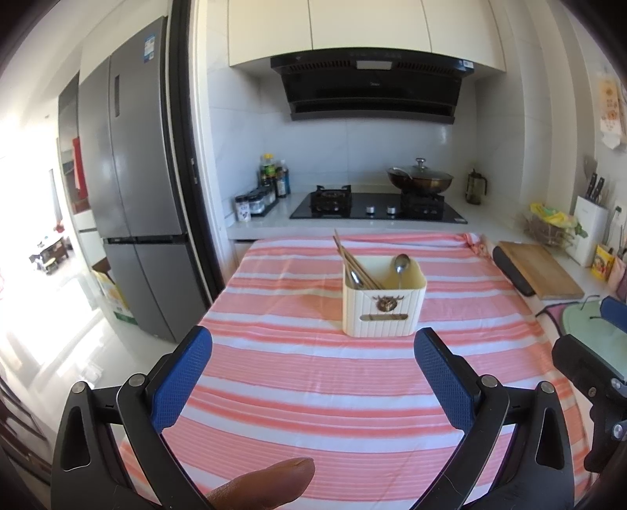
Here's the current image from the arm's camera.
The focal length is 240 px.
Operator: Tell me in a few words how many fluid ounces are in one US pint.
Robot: 16 fluid ounces
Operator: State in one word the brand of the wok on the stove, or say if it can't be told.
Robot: Unknown
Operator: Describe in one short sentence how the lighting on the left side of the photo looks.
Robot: The left side is very bright and washed out.
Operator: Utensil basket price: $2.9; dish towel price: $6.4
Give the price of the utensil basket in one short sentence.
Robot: The utensil basket costs $2.9.
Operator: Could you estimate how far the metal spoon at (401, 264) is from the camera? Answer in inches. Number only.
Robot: 20.1
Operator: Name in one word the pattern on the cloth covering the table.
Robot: Stripes
